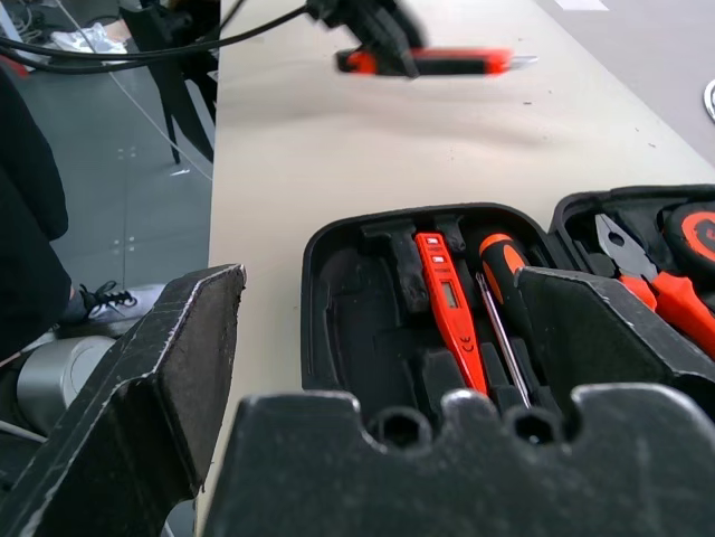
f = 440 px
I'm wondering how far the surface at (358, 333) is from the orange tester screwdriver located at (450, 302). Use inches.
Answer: About 2.0 inches
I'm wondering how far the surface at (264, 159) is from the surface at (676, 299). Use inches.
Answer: About 11.3 inches
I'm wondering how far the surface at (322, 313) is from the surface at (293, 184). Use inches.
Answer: About 5.4 inches
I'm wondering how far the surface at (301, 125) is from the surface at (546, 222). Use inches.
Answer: About 8.4 inches
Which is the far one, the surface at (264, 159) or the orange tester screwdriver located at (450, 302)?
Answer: The surface at (264, 159)
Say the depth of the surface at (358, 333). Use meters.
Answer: About 0.235 meters
